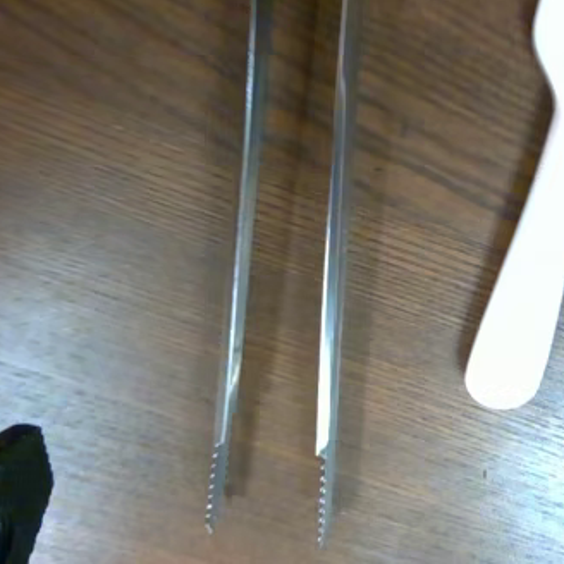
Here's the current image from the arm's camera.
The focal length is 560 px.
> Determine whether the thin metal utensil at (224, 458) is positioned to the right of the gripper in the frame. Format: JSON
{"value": false}
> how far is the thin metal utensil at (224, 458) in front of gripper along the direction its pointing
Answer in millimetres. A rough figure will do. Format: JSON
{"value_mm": 79}
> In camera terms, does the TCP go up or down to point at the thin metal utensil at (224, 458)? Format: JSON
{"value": "down"}
